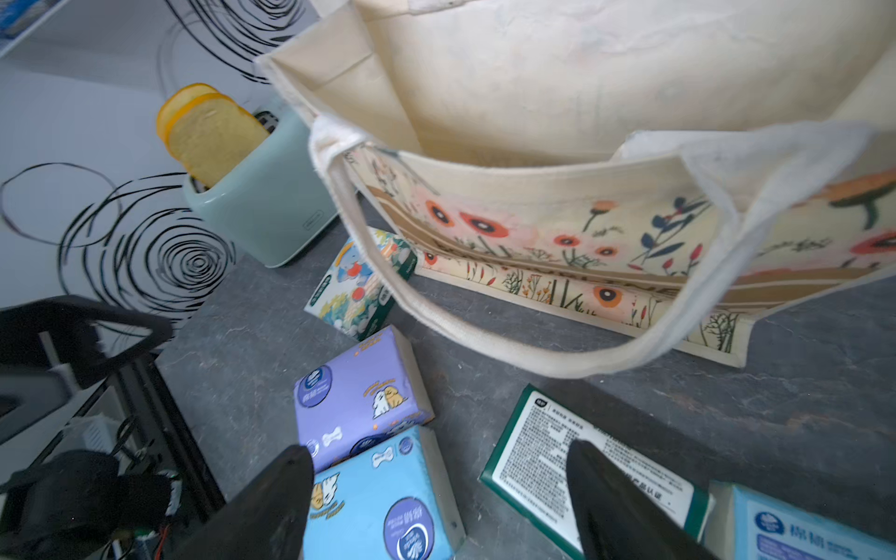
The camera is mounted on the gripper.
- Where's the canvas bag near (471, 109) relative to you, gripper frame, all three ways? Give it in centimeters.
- right 2.6 cm, then up 8.9 cm, then forward 24.4 cm
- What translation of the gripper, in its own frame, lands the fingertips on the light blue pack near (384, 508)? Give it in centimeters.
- left 4.9 cm, then down 20.5 cm, then forward 10.0 cm
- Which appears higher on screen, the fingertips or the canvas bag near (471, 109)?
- the canvas bag near (471, 109)
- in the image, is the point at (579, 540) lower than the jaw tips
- yes
